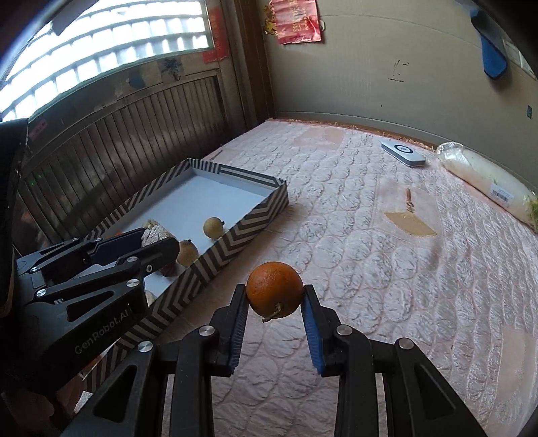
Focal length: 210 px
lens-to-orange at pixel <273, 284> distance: 4 inches.
